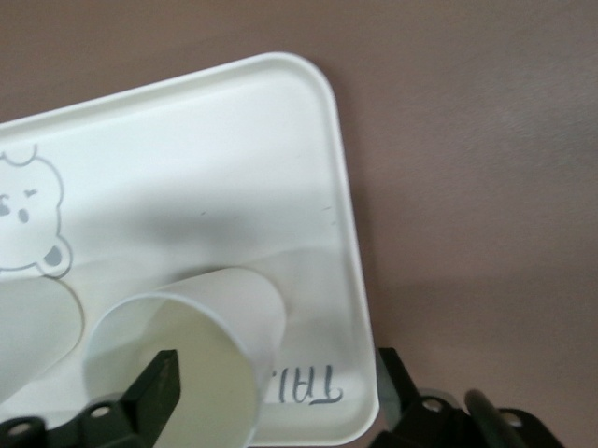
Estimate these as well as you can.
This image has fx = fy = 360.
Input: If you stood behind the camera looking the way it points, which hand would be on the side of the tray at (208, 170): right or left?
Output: Left.
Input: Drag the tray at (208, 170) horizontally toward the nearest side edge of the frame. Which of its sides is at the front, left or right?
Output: Left.
